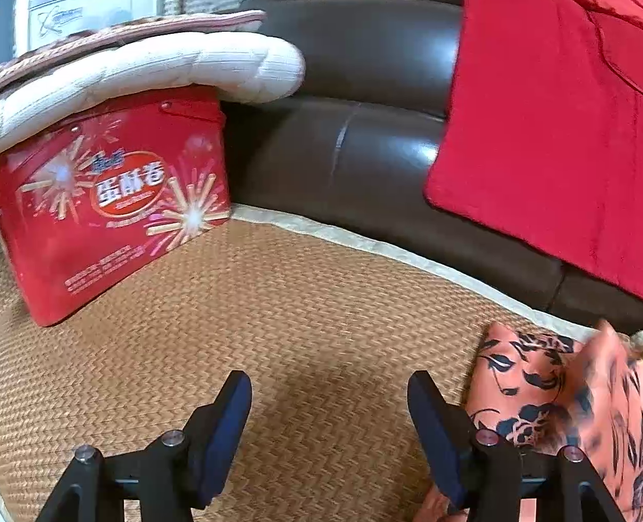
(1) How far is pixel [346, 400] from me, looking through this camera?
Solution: 21.5 cm
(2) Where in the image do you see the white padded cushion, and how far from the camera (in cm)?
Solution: [123, 76], 22.2 cm
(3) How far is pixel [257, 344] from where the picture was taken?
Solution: 25.7 cm
